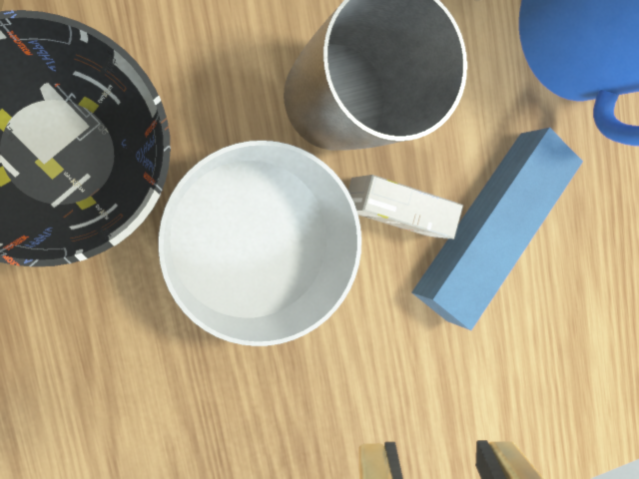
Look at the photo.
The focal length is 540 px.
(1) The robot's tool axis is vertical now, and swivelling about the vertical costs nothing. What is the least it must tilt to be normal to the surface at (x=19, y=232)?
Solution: Roughly 62 degrees.
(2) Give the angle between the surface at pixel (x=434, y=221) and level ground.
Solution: Roughly 0 degrees.
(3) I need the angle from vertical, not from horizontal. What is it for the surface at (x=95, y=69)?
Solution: Roughly 26 degrees.
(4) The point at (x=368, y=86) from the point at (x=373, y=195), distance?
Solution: Roughly 6 centimeters.
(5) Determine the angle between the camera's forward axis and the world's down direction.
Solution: Roughly 18 degrees.
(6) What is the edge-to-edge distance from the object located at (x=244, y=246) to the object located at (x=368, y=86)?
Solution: Roughly 1 centimeter.
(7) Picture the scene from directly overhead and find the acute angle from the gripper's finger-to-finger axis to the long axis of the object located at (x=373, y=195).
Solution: Roughly 18 degrees.
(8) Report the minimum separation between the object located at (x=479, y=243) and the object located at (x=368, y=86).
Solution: Roughly 7 centimeters.
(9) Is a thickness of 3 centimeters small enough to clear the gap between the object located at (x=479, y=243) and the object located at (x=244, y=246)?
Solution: Yes.
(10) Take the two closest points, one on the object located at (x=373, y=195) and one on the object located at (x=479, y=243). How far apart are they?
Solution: Roughly 1 centimeter.
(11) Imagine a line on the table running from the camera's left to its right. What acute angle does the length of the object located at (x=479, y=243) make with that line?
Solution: Roughly 52 degrees.
